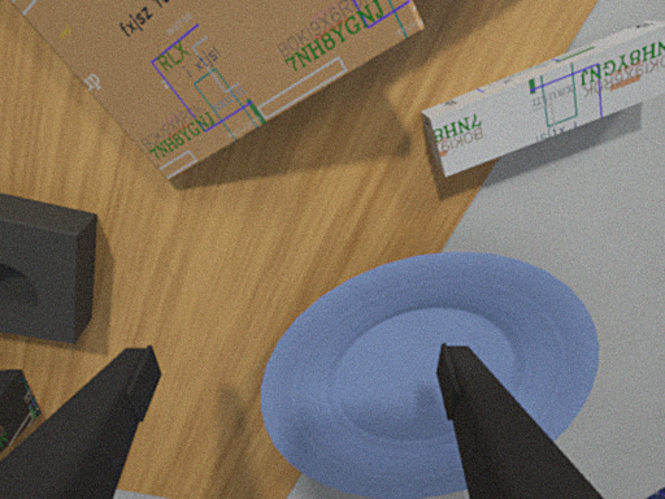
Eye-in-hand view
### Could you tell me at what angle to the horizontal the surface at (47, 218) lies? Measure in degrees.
90 degrees.

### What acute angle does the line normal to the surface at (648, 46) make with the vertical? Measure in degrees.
0 degrees.

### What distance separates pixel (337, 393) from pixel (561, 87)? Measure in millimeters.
152 mm.

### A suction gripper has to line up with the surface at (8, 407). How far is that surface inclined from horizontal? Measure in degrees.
90 degrees.

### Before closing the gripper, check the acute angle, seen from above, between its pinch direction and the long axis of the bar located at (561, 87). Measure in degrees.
21 degrees.

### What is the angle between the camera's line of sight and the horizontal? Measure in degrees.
61 degrees.

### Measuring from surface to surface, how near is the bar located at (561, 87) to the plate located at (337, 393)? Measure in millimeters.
28 mm.

